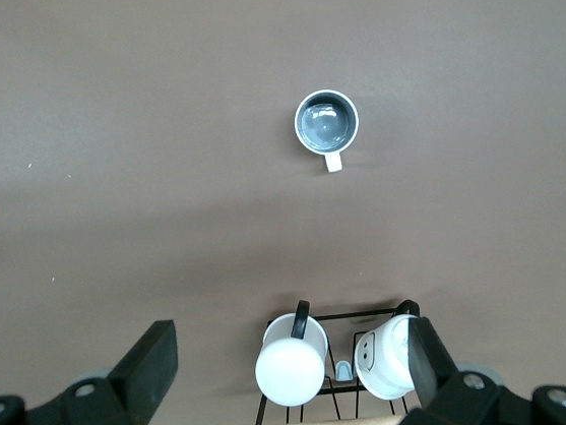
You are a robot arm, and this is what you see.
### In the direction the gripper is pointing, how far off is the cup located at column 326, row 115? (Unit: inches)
17 in

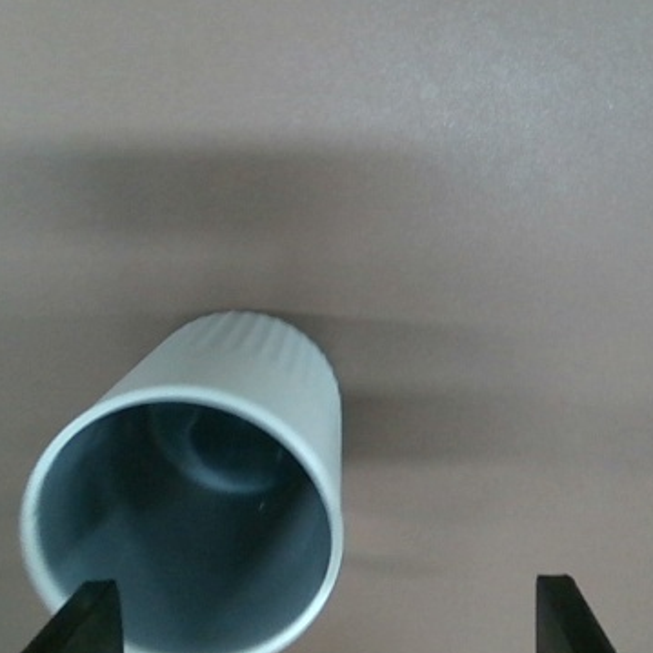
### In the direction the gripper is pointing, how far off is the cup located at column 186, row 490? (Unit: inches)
4 in

